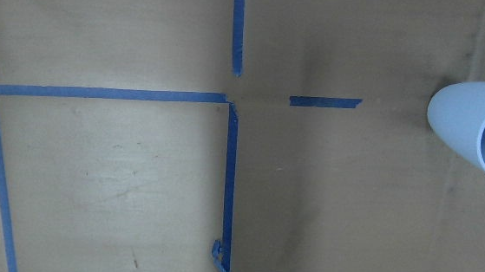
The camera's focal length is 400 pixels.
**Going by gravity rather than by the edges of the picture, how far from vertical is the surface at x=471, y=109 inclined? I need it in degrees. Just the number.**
6

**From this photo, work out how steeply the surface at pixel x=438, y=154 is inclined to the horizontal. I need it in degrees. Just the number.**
0

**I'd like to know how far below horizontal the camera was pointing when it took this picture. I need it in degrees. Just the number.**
73

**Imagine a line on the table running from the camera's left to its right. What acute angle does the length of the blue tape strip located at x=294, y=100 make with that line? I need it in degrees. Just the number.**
1

